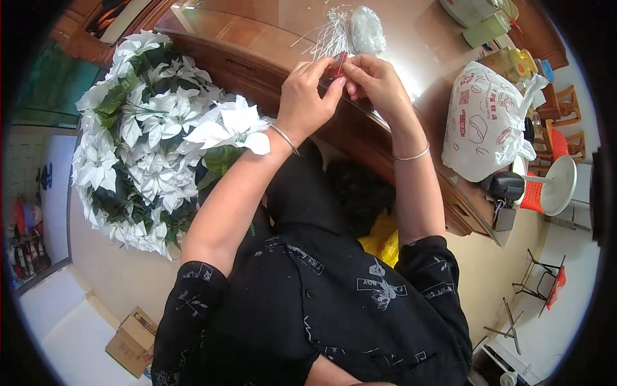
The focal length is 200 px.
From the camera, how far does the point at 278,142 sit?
0.833 feet

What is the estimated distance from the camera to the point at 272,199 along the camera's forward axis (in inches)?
15.52

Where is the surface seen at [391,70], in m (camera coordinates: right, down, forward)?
(0.121, -0.176, 0.216)

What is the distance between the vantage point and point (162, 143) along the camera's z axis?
43.5cm

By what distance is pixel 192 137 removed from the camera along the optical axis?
0.847 ft

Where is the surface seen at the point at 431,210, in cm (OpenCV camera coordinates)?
(19.4, 2.3, 25.8)

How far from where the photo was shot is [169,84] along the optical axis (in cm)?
37.8

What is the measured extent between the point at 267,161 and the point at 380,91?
178 mm

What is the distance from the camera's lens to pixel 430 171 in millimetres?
245

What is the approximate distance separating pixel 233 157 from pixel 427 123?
1.178ft

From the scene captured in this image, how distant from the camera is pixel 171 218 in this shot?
60.0cm

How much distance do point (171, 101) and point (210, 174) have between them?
0.246 m

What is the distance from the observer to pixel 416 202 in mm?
269

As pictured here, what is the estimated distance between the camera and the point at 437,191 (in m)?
0.252

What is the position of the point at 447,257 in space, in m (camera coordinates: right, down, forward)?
(0.218, 0.094, 0.234)

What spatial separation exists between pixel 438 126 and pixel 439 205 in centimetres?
17.6
